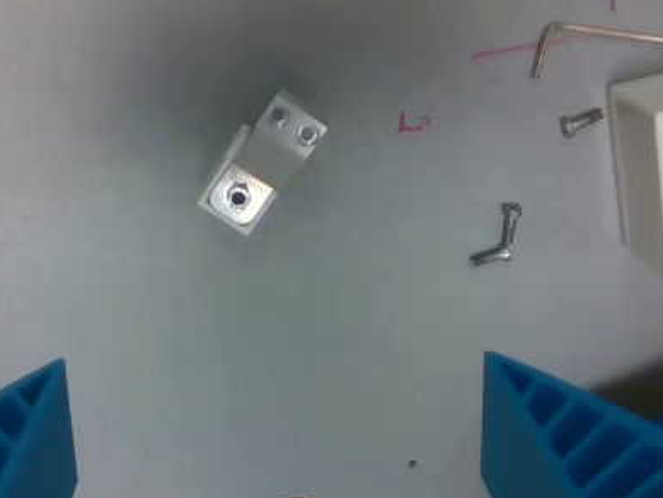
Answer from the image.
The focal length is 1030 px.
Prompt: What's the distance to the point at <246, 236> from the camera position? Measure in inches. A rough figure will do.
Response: 16

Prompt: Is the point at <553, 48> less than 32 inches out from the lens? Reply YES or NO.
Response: YES

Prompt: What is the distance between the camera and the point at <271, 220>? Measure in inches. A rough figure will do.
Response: 16

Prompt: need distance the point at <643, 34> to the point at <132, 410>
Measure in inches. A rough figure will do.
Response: 10

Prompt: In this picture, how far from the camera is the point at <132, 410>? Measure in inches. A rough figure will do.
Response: 17

